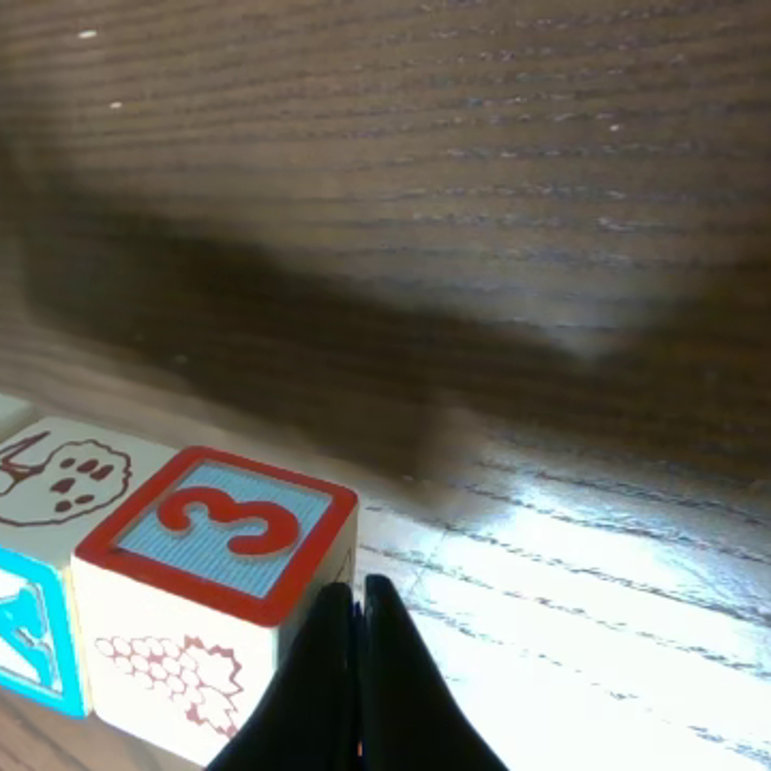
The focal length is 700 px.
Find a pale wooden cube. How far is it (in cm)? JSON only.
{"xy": [204, 566], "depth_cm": 8.9}
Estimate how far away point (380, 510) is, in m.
0.137
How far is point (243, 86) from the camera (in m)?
0.136
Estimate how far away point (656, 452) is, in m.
0.108
